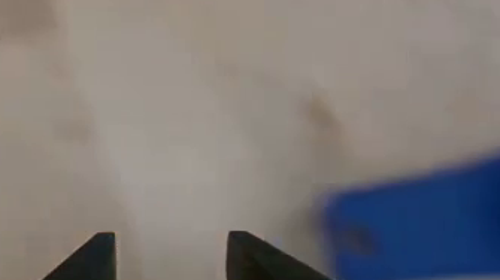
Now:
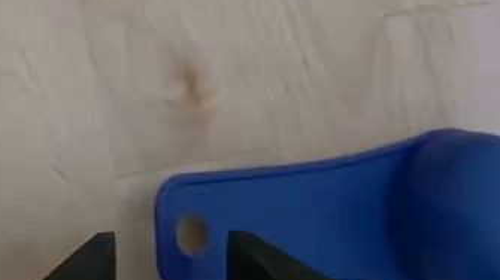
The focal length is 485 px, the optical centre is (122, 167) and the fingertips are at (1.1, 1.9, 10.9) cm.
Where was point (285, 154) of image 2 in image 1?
[424, 163]
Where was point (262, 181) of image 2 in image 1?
[408, 187]
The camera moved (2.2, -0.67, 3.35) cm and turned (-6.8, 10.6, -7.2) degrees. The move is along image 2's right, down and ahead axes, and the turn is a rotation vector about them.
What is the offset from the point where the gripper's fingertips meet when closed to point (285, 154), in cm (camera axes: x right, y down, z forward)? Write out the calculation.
In image 1: (424, 163)
Lens distortion: small, but the point shifts too little to triangulate reliably
Estimated depth ≈ 13.6 cm
Right of the camera = (x - centre x) × depth / focal length = (285 - 122) × 13.6 / 485 = 4.6 cm
Down from the camera = (y - centre y) × depth / focal length = (154 - 167) × 13.6 / 485 = -0.4 cm
From the fingertips = (right, down, depth) - fingertips = (4.6, -0.4, 13.6) - (1.1, 1.9, 10.9) = (3.5, -2.3, 2.7) cm
Between the fingers? no
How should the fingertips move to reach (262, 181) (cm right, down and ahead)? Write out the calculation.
In image 1: (408, 187)
Lens distortion: small
With the camera's turn undone = (408, 187) rotated by (6.8, -10.6, 7.2) degrees = (297, 157)
Parallax in x = 297 - 262 = 35 px
Pixels from centre = 297 - 122 = 175 px
Depth = (focal length × move right - pixels from centre × move ahead) / parallax = (485 × 2.2 - 175 × 3.35) / 35 = (1067 - 586.25) / 35 = 480.75 / 35 = 13.7 cm
Right of the camera = (x - centre x) × depth / focal length = (262 - 122) × 13.7 / 485 = 4.0 cm
Down from the camera = (y - centre y) × depth / focal length = (181 - 167) × 13.7 / 485 = 0.4 cm
From the fingertips = (right, down, depth) - fingertips = (4.0, 0.4, 13.7) - (1.1, 1.9, 10.9) = (2.9, -1.5, 2.8) cm
Between the fingers? no
